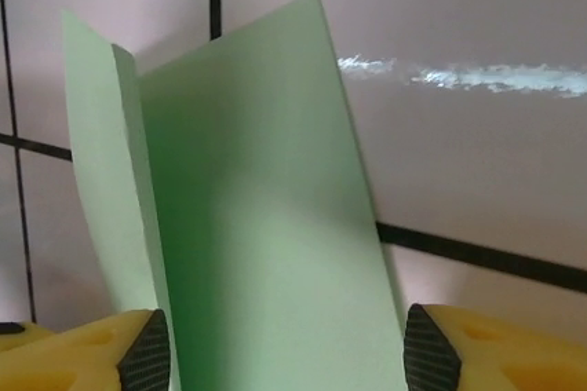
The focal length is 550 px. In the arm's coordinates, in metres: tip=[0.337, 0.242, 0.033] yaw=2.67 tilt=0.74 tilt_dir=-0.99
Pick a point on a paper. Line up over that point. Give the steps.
Paper: at (285, 321)
Spot straight below the gripper: (356, 292)
Offset right in the image ≈ -0.019 m
Offset up in the image ≈ -0.012 m
Image right, in the arm's axes = (cos(yaw), sin(yaw)) = (cos(2.67), sin(2.67)) = (-0.891, 0.454)
Image up, in the arm's axes = (-sin(yaw), cos(yaw)) = (-0.454, -0.891)
Move = offset right × image right + offset up × image up = -0.019 × (-0.891, 0.454) + (-0.012) × (-0.454, -0.891) = (0.022, 0.002) m
Goal = tip + move = (0.337, 0.242) + (0.022, 0.002) = (0.359, 0.244) m
Distance to move = √(0.022² + 0.002²) = 0.022 m
Lined up to begin with (within 0.02 m)? 0.022 ≥ 0.02, so no
